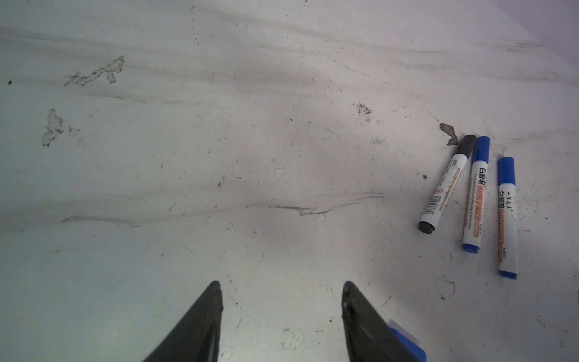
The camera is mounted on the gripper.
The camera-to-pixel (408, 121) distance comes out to 24.3 centimetres.
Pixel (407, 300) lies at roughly 19.6 centimetres from the camera.
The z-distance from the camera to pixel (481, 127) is 27.2 centimetres.
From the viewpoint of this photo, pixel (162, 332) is 14.5 centimetres away.
